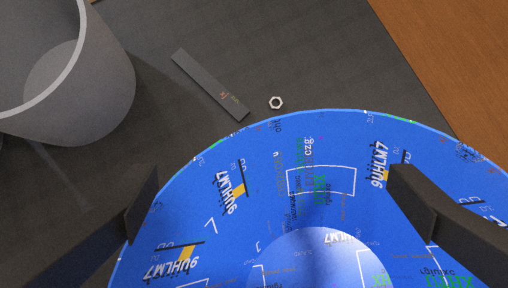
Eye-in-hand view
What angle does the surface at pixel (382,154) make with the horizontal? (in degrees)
59°
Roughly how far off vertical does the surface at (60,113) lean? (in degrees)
1°
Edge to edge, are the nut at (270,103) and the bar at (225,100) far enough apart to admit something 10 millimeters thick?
Yes
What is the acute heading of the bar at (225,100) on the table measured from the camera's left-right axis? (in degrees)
45°
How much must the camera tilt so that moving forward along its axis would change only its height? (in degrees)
14°
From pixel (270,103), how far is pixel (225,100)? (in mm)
36 millimeters
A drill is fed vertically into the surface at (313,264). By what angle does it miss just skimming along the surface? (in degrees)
90°
